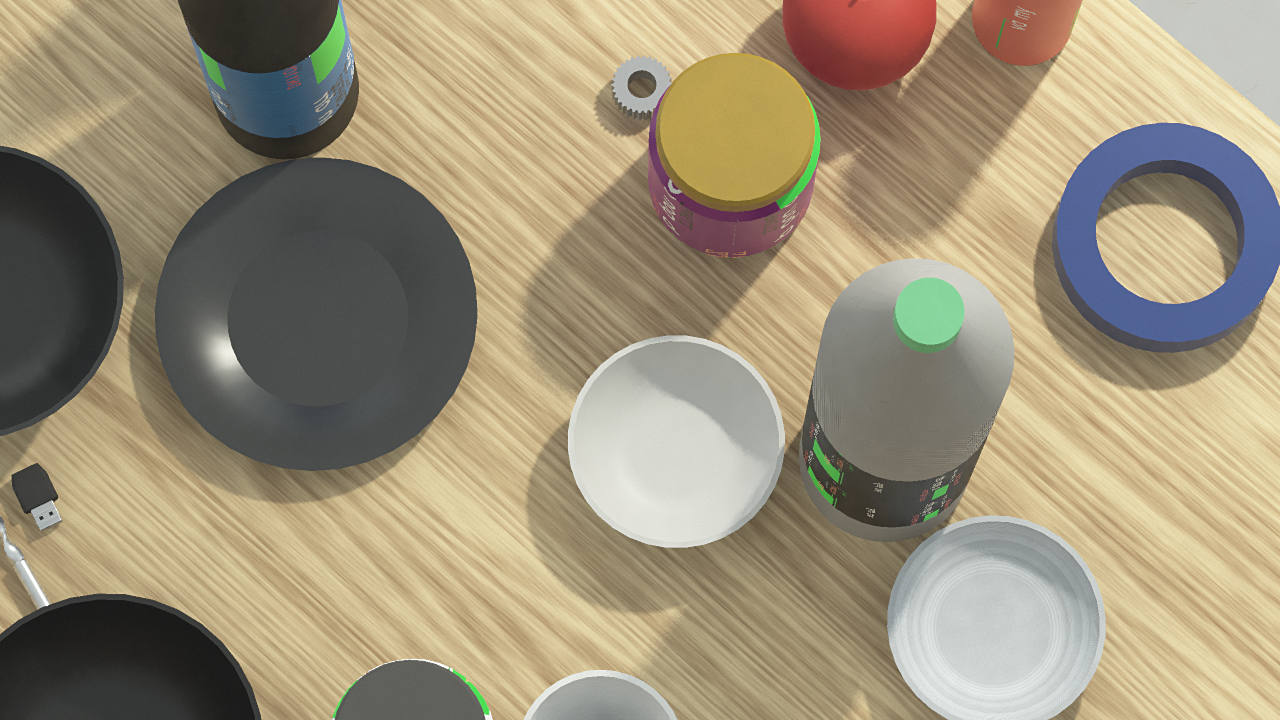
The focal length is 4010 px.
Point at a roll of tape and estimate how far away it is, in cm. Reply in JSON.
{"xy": [1197, 164], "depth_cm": 204.9}
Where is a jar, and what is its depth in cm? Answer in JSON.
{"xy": [733, 155], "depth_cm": 197.5}
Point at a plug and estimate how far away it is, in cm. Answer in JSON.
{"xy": [37, 495], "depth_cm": 202.5}
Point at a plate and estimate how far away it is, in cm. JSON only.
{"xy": [316, 314], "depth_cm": 205.1}
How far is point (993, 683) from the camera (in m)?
2.009
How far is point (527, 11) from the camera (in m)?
2.092
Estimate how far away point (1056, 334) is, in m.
2.054
